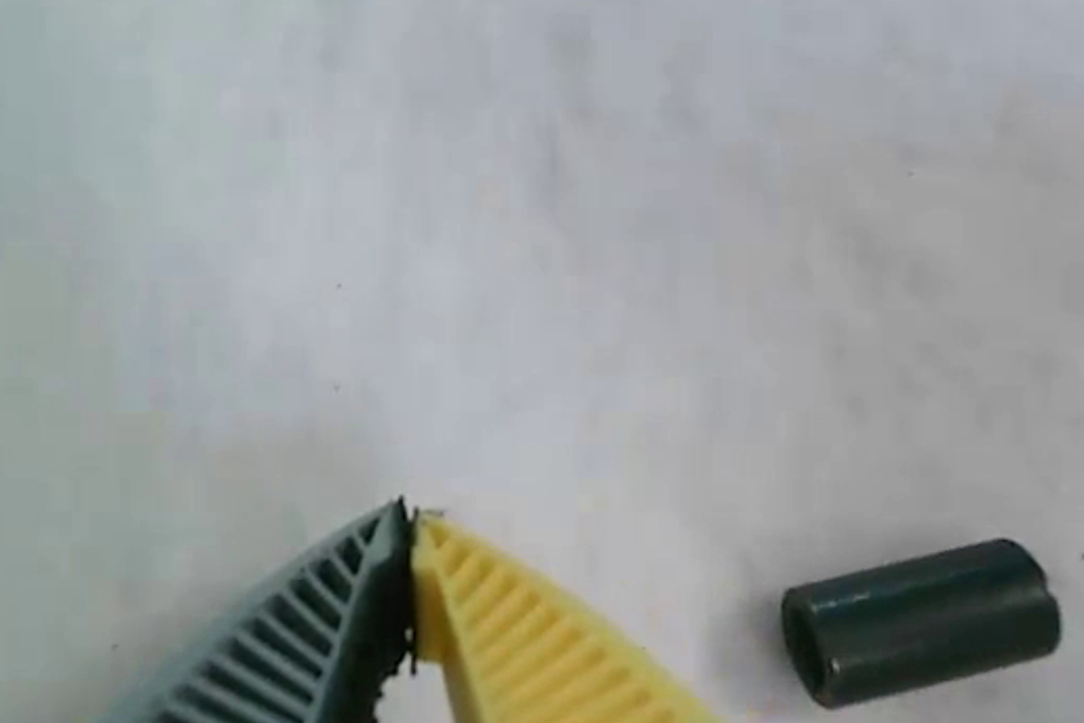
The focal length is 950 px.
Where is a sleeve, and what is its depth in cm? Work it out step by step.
Location: (922, 620)
Endpoints: (790, 654), (1048, 590)
Size in the image = √((1048 − 790)² + (654 − 590)²) = 266 px
Real size ≈ 3.7 cm
Distance = focal length × real size ÷ size in the image = 950 × 3.7 ÷ 266 = 13.2 cm
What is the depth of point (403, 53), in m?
0.17
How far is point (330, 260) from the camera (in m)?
0.16
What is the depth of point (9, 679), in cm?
15.1
